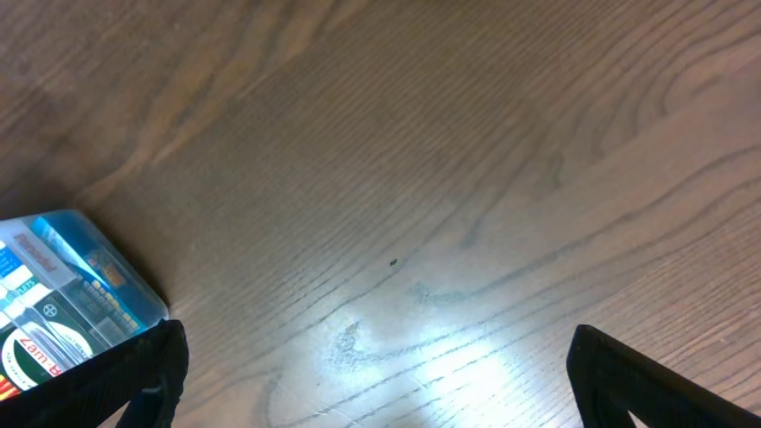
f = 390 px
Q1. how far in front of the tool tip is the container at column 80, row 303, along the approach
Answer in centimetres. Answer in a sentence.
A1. The forward offset of the container at column 80, row 303 from the gripper's fingertips along the gripper's axis is 12.4 cm.

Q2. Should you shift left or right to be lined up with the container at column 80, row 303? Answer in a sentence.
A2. Relative to the end effector, the container at column 80, row 303 falls on the left.

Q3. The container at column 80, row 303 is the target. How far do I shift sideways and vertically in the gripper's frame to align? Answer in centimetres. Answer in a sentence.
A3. The in-plane displacement from the gripper axis to the container at column 80, row 303 amounts to 18.9 cm left and 8.3 cm down.

